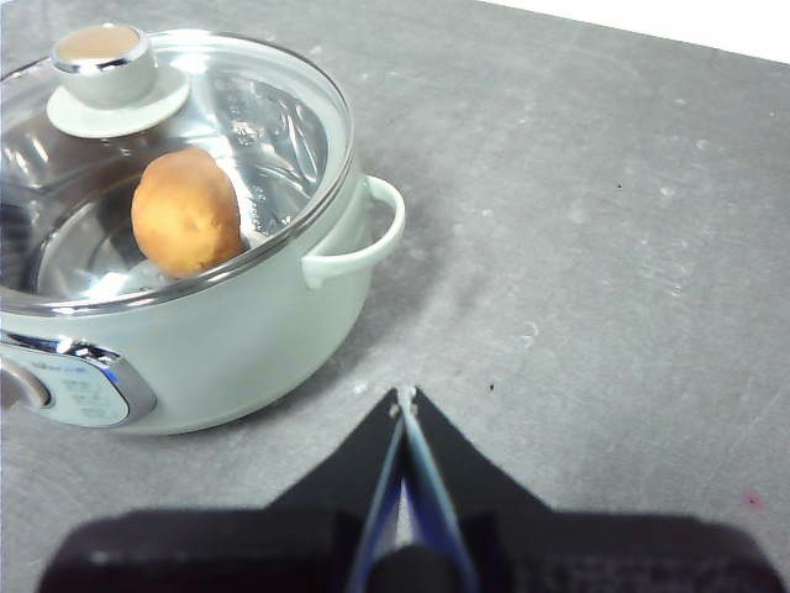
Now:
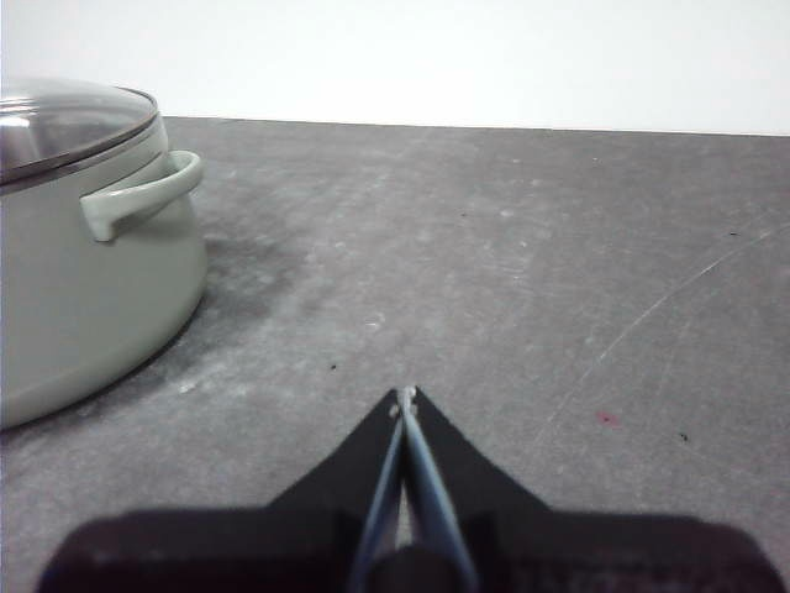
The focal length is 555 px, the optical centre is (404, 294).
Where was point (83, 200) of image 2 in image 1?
[303, 260]
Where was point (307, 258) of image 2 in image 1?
[456, 230]
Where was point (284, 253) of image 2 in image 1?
[431, 218]
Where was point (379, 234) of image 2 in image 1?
[528, 203]
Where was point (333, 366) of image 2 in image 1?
[491, 386]
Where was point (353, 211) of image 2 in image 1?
[499, 162]
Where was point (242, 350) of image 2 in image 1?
[404, 349]
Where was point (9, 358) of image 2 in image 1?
[232, 388]
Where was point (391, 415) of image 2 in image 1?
on the gripper
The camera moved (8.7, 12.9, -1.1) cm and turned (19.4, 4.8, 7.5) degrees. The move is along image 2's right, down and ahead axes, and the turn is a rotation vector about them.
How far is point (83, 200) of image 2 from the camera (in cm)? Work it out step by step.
Match in image 1: (303, 260)
Lens distortion: small
Corrected for the turn = (303, 260) rotated by (-19.4, -4.8, -7.5) degrees = (257, 471)
Shift in y = 471 − 200 = 271 px
Pixels from centre = 471 − 294 = 177 px
Depth = (focal length × move down − pixels from centre × move ahead) / shift = (555 × 12.9 − 177 × (-1.1)) / 271 = (7159.5 − (-194.7)) / 271 = 7354.2 / 271 = 27.1 cm
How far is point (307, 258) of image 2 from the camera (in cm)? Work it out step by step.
Match in image 1: (456, 230)
Lens distortion: small
Corrected for the turn = (456, 230) rotated by (-19.4, -4.8, -7.5) degrees = (413, 416)
Shift in y = 416 − 258 = 158 px
Pixels from centre = 416 − 294 = 122 px
Depth = (focal length × move down − pixels from centre × move ahead) / shift = (555 × 12.9 − 122 × (-1.1)) / 158 = (7159.5 − (-134.2)) / 158 = 7293.7 / 158 = 46.2 cm
